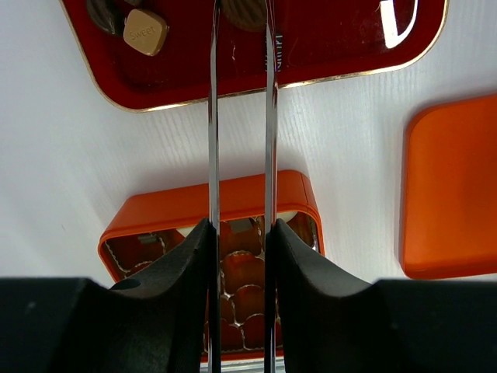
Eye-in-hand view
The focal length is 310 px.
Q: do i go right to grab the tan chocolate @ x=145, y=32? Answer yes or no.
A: no
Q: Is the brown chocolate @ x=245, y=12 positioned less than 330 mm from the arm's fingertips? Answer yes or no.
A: yes
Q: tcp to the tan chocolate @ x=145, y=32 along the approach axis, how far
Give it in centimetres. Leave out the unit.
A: 13.1
